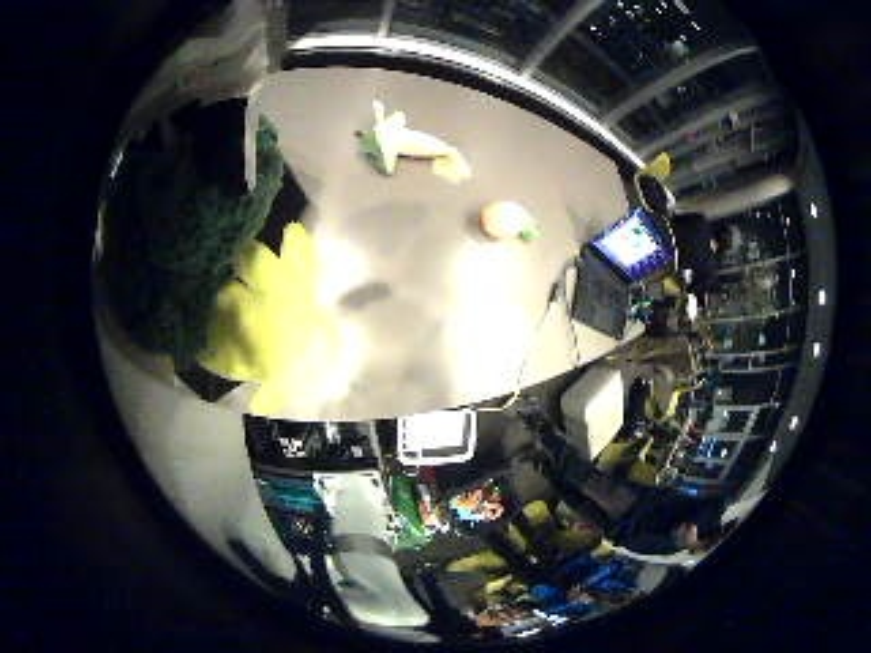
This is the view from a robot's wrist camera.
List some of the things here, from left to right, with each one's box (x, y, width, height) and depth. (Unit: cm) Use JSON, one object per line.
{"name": "banana plush toy", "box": [362, 101, 109, 81], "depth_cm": 37.2}
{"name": "orange peach toy", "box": [479, 201, 60, 41], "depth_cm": 42.1}
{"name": "laptop", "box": [572, 210, 103, 130], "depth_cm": 55.7}

